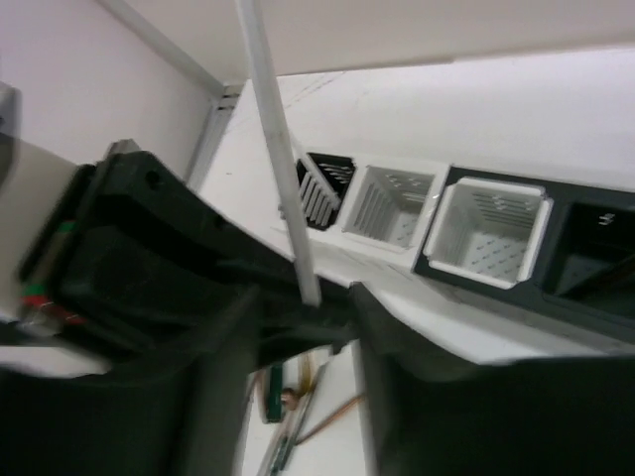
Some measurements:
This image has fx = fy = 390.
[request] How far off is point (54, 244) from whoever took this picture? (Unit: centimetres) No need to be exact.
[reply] 12 cm
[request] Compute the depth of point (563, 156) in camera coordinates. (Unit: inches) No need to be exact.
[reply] 17 in
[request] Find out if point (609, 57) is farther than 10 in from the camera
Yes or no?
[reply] Yes
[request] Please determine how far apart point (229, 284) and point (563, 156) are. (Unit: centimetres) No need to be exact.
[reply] 43 cm
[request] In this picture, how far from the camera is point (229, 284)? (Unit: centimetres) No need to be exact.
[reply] 16 cm
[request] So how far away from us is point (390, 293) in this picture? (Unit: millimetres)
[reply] 493 mm
